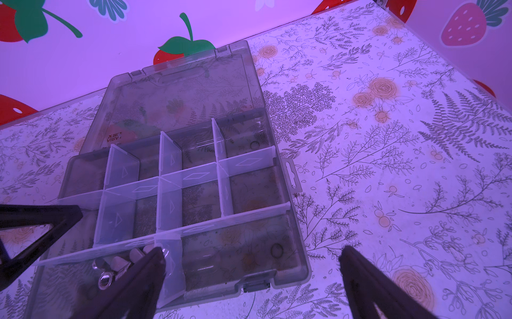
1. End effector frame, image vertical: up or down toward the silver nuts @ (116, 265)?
down
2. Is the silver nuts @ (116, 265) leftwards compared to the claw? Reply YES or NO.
YES
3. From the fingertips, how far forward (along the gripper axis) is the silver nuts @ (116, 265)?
8.3 cm
